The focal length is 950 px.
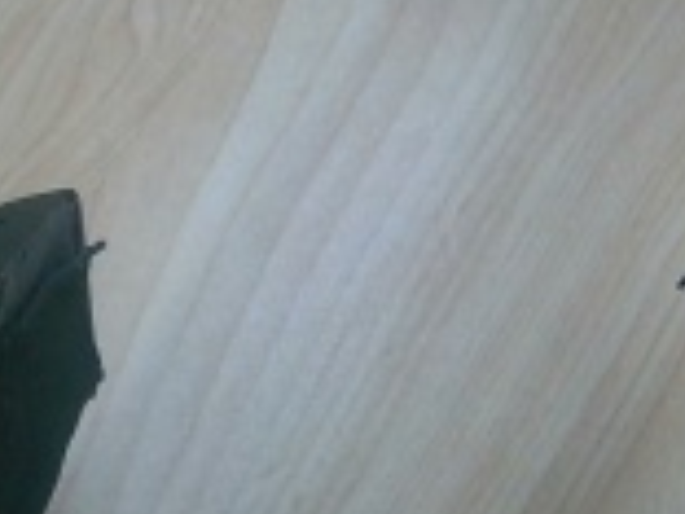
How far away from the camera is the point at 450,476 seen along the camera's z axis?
0.168m

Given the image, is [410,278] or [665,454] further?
[410,278]

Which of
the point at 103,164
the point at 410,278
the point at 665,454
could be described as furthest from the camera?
the point at 103,164

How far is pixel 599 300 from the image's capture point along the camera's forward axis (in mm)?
176

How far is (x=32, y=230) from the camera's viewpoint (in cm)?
9.8

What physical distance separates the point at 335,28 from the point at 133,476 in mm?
107

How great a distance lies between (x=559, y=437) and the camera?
6.55 inches

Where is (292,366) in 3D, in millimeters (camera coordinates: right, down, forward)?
(-10, 21, 182)

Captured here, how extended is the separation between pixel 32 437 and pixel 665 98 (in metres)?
0.146

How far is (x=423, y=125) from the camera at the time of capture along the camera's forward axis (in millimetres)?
200

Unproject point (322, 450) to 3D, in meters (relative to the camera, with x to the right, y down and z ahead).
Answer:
(-0.004, 0.035, 0.174)

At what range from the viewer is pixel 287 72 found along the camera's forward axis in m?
0.213

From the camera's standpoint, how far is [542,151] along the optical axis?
0.192 meters

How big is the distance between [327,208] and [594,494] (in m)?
0.076

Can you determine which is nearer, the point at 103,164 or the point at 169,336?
the point at 169,336

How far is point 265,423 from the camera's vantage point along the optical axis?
7.03 inches

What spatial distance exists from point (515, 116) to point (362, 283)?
0.048 meters

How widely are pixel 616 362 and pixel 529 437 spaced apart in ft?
0.068

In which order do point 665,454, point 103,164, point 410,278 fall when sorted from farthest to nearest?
1. point 103,164
2. point 410,278
3. point 665,454

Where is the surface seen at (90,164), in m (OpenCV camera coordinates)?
(-0.057, -0.021, 0.214)

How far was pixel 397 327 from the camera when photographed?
0.595 ft

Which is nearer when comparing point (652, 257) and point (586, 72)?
point (652, 257)

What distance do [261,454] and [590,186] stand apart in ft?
0.268
